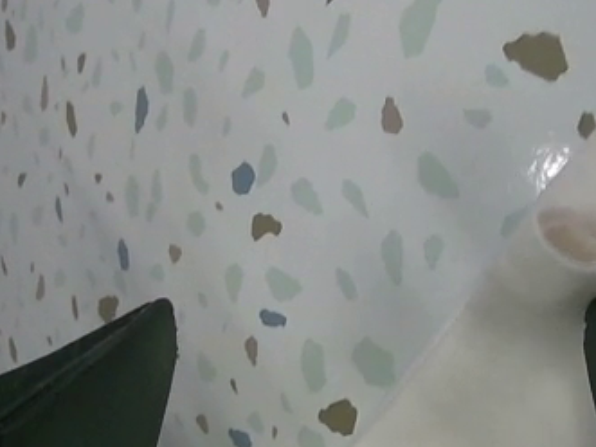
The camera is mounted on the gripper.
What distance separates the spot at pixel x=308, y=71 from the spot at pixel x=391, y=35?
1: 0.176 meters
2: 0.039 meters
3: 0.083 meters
2
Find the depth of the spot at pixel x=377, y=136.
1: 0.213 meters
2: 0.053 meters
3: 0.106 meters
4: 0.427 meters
1
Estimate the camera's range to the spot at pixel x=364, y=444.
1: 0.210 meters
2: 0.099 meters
1
